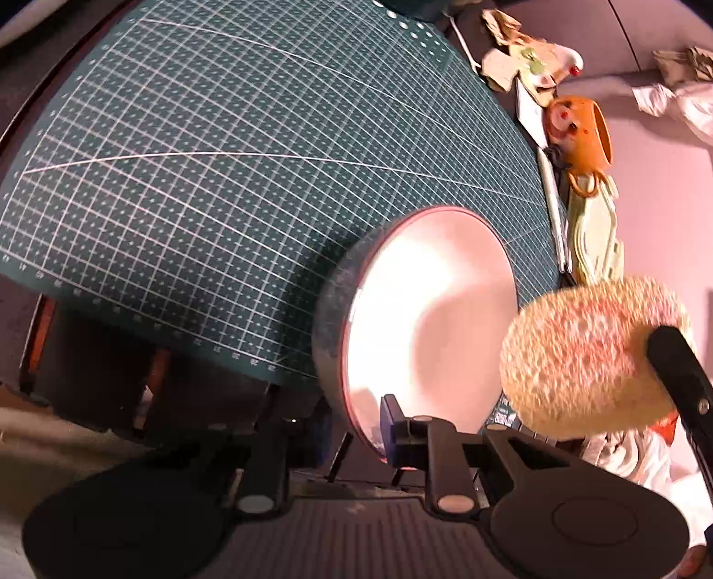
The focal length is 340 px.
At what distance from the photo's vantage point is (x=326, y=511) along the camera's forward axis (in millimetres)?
53

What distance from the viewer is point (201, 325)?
6.22 inches

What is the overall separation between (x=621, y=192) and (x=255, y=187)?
1515mm

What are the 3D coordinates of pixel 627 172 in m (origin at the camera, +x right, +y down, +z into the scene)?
(1.150, -0.538, 1.051)

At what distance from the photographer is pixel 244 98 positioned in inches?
6.28

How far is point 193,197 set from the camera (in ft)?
0.493

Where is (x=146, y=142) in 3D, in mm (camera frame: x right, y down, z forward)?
(-101, -74, 132)

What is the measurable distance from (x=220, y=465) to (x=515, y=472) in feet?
0.230

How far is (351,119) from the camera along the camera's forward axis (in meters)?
0.201

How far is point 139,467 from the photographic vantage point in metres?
0.058

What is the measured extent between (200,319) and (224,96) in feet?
0.392

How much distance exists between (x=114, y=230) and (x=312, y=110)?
12.9cm

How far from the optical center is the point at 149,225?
139 mm

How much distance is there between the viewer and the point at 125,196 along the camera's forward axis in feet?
0.424

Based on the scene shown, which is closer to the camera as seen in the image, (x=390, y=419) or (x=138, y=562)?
(x=138, y=562)

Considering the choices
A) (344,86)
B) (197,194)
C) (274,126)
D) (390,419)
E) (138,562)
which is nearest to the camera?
(138,562)

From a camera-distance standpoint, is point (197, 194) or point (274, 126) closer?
point (197, 194)

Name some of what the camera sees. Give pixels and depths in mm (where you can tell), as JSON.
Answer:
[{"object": "sponge", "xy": [589, 355]}, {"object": "green cutting mat", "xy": [199, 171], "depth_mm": 151}, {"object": "bowl", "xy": [433, 318]}]
